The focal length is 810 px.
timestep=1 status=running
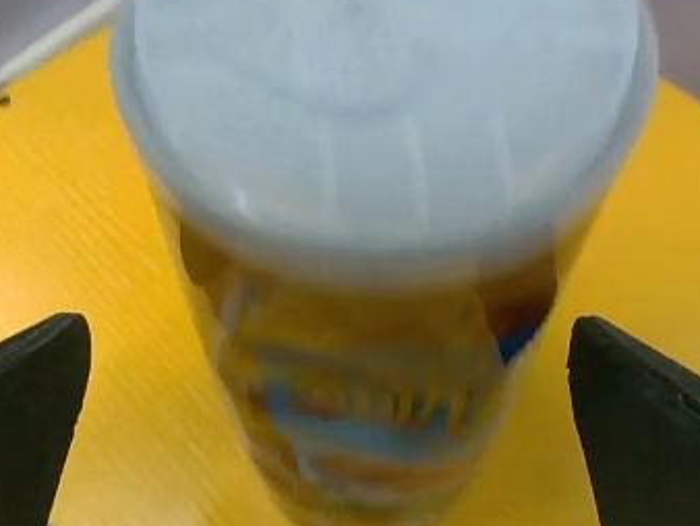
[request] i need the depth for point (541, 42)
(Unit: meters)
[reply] Approx. 0.092 m.
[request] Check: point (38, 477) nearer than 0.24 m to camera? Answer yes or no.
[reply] Yes.
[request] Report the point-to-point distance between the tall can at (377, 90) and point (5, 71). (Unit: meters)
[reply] Approx. 0.724 m.
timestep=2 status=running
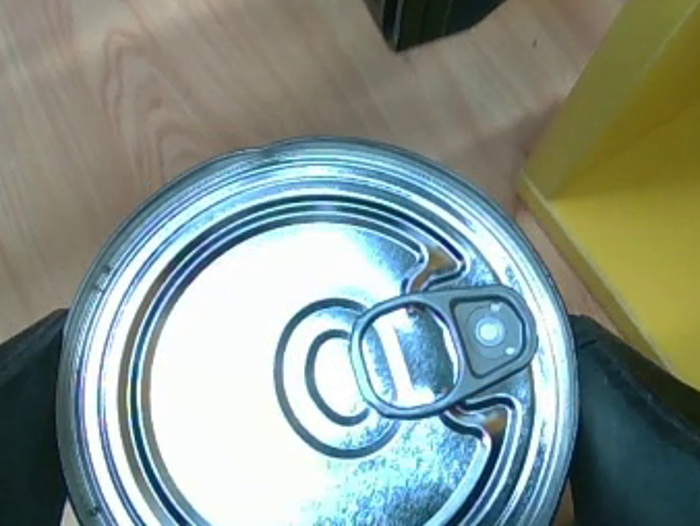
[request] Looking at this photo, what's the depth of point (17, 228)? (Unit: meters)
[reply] Approx. 0.251 m.
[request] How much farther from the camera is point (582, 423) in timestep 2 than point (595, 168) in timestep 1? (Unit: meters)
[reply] 0.038 m.
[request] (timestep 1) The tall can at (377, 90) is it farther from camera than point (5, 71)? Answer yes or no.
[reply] No.
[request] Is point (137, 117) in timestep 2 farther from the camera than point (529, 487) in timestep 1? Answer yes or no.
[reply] Yes.
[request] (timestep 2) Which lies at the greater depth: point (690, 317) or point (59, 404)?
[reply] Point (690, 317).
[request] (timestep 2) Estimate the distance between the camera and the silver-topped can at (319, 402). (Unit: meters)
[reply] Approx. 0.119 m.
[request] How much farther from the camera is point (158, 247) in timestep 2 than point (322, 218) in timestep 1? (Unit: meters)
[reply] 0.037 m.
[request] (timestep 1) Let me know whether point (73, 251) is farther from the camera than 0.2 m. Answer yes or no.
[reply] Yes.
